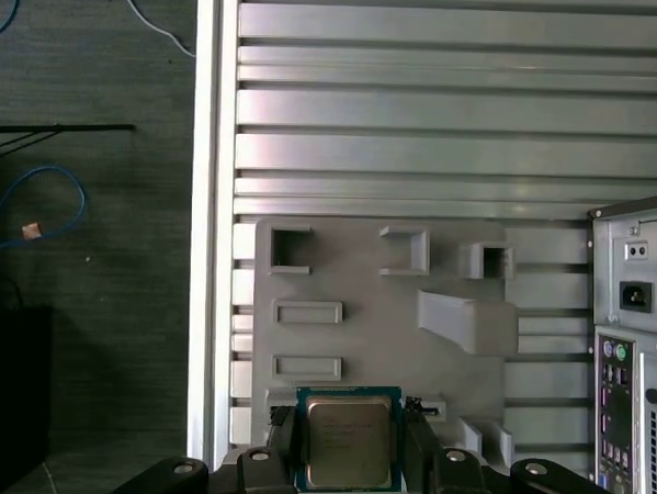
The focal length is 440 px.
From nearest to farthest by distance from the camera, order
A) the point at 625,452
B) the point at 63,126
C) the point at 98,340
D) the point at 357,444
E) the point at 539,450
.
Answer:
the point at 357,444 < the point at 625,452 < the point at 539,450 < the point at 63,126 < the point at 98,340

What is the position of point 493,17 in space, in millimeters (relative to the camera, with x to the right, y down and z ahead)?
(150, -210, 399)

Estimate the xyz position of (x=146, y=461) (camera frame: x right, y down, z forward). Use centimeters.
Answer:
(-50.8, 59.8, 118.4)

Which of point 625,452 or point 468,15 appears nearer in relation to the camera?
point 625,452

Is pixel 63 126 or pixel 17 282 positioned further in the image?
pixel 17 282

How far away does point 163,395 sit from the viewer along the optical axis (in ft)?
3.918

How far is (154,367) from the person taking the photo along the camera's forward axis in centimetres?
119.8

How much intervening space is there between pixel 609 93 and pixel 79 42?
138.0cm

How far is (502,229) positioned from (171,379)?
42.35 inches

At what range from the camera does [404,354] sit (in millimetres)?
374

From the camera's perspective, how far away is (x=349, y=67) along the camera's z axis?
39.3 cm

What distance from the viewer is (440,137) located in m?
0.393

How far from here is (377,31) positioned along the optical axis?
1.298ft

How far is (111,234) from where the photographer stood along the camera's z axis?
1222 mm

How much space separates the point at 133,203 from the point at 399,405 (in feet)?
4.056

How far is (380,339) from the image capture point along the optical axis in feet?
1.227

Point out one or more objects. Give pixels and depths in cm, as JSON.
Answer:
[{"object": "cpu", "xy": [349, 441], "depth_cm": 14.9}, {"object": "grey plastic holder", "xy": [378, 326], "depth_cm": 37.4}]

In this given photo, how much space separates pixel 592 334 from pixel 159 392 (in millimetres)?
1122
